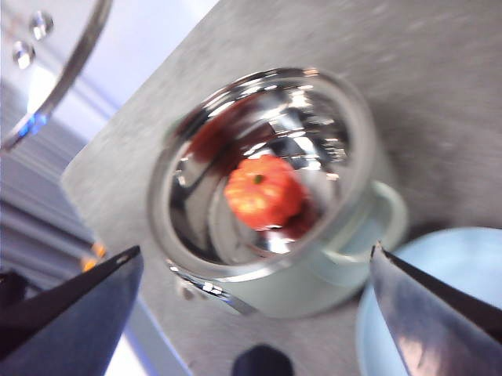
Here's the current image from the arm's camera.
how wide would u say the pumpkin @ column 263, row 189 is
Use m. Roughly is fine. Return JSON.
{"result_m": 0.08}
